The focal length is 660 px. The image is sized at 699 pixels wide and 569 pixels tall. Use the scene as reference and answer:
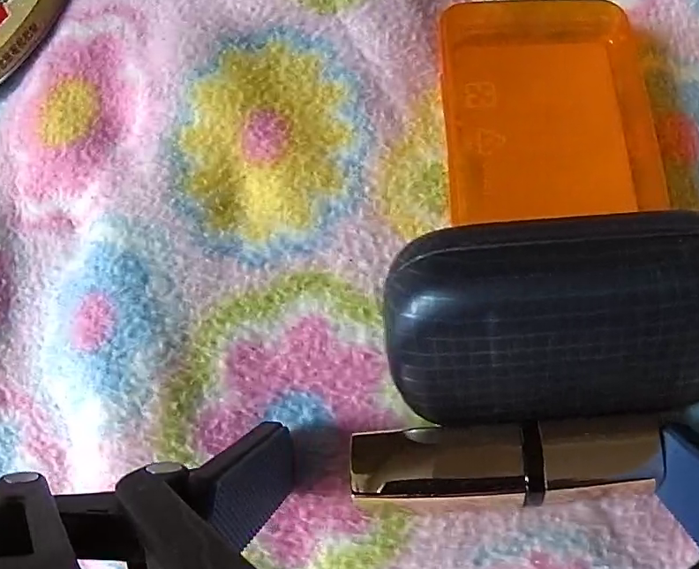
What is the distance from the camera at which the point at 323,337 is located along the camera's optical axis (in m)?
0.168

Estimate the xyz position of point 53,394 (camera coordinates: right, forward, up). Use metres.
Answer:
(-0.082, 0.166, -0.029)

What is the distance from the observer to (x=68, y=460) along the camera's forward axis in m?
0.157

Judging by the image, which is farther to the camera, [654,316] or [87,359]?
[87,359]

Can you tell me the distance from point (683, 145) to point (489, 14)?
0.232 feet

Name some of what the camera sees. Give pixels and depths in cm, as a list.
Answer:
- flowered fleece blanket [311,127]: 18.7 cm
- orange translucent box [544,115]: 17.0 cm
- dark blue oval case [575,317]: 12.4 cm
- shiny gold bar [503,466]: 13.6 cm

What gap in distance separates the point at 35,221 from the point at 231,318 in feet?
0.255

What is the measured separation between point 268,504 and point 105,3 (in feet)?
0.552

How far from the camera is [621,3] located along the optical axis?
7.40 inches

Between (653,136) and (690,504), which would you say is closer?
(690,504)

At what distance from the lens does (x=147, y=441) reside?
0.156 metres

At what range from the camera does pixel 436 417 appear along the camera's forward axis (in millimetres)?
141

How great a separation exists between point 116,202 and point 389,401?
0.316ft

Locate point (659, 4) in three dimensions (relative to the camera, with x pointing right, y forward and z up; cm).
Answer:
(9.9, 18.6, 9.4)

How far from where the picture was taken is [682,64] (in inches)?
7.29

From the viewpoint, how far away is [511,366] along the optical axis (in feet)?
0.428

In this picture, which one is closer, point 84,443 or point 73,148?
point 84,443

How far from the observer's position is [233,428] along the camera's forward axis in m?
0.159
